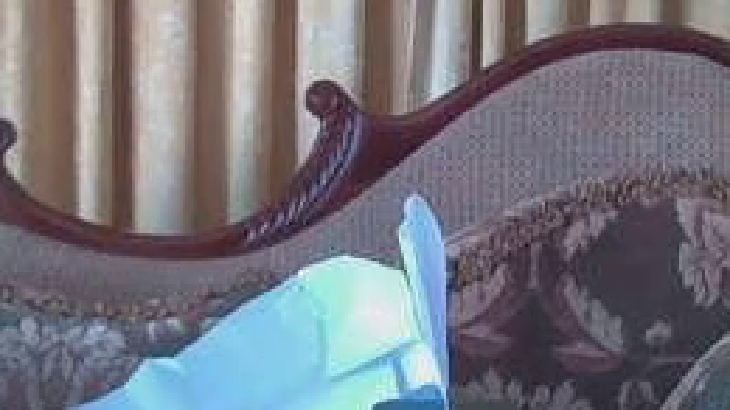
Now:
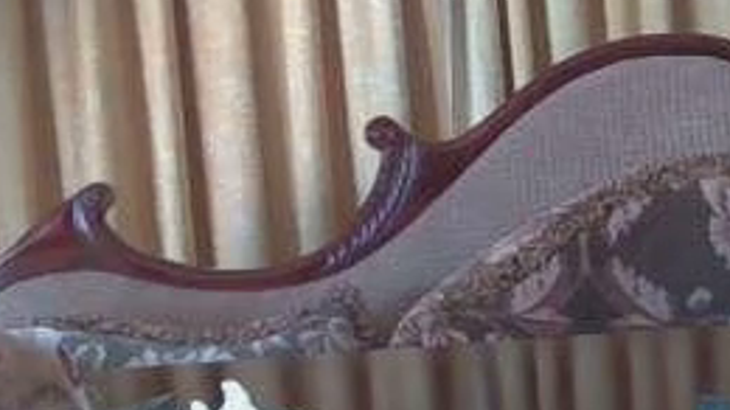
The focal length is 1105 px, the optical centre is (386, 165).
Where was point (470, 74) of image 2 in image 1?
[433, 43]
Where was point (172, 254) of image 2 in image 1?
[85, 203]
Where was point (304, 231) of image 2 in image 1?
[234, 196]
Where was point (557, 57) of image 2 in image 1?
[531, 36]
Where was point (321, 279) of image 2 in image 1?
[237, 256]
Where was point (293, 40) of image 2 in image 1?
out of view
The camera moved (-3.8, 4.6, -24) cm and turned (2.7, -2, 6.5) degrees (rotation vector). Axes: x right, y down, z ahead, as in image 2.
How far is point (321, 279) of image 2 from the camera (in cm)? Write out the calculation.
Same point in image 1: (237, 256)
Lens distortion: small
Without the rotation = (237, 256) rotated by (-2.7, 2, -6.5) degrees = (290, 322)
Disparity in y = 322 - 279 = 43 px
Pixels from centre = 322 - 165 = 157 px
Depth = (focal length × move down - pixels from centre × move ahead) / disparity = (1105 × 4.6 - 157 × (-24)) / 43 = (5083 - (-3768)) / 43 = 8851 / 43 = 205.8 cm
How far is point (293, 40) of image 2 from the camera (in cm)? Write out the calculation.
Same point in image 1: out of view, so can't triangulate
Depth ≈ 259.3 cm
